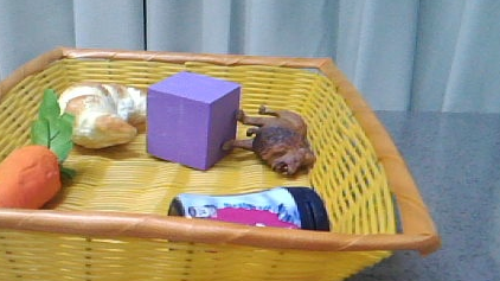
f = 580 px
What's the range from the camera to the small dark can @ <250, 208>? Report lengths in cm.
29.8 cm

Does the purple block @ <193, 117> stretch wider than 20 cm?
no

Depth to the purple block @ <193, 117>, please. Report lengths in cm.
46.7 cm

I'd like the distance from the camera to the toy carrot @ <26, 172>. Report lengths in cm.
38.3 cm

